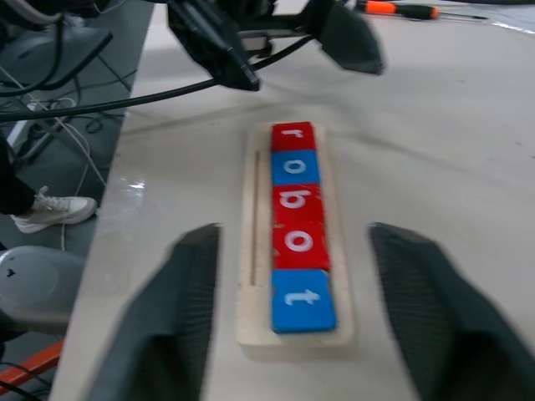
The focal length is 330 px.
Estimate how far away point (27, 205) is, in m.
1.13
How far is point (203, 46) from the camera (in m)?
0.15
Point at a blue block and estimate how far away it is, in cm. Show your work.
Position in the image: (302, 308)
Endpoints: (304, 270), (304, 332)
Apparent size = 332 - 270 = 62 px
True size ≈ 3.2 cm
Distance = focal length · true size / apparent size = 330 · 3.2 / 62 = 17.0 cm
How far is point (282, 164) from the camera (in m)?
0.23
